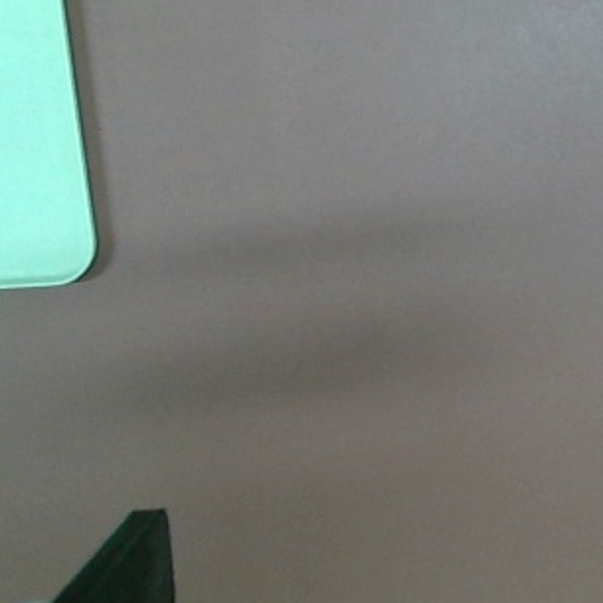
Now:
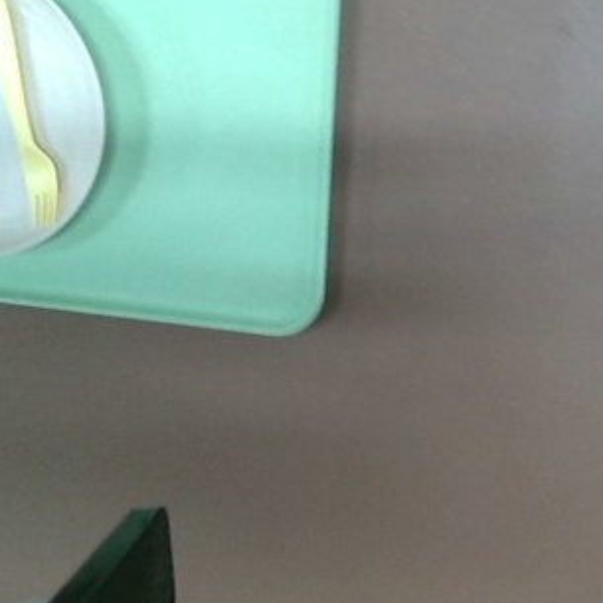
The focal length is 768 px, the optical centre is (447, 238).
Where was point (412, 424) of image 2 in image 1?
[193, 344]
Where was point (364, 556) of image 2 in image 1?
[176, 470]
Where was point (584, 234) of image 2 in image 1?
[301, 156]
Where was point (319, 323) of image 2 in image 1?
[98, 270]
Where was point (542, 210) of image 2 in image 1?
[263, 141]
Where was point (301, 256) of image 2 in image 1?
[71, 214]
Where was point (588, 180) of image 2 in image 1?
[295, 111]
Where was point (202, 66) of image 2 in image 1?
out of view
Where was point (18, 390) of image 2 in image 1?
out of view
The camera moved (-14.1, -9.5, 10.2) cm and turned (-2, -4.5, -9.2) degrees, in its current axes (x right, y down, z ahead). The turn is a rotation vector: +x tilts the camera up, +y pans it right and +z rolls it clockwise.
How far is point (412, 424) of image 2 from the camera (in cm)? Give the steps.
Same point in image 1: (193, 344)
Lens distortion: small
Without the rotation = (193, 344) rotated by (2, 4.5, 9.2) degrees = (248, 279)
Shift in x = 248 − 412 = -164 px
Pixels from centre = 248 − 447 = -199 px
Depth = (focal length × move right − pixels from centre × move ahead) ÷ shift = (768 × (-14.1) − (-199) × 10.2) ÷ (-164) = (-10828.8 − (-2029.8)) ÷ (-164) = -8799 ÷ (-164) = 53.7 cm
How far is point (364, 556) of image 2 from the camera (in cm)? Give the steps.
Same point in image 1: (176, 470)
Lens distortion: small
Without the rotation = (176, 470) rotated by (2, 4.5, 9.2) degrees = (214, 396)
Shift in y = 396 − 556 = -160 px
Pixels from centre = 396 − 238 = 158 px
Depth = (focal length × move down − pixels from centre × move ahead) ÷ shift = (768 × (-9.5) − 158 × 10.2) ÷ (-160) = (-7296 − 1611.6) ÷ (-160) = -8907.6 ÷ (-160) = 55.7 cm
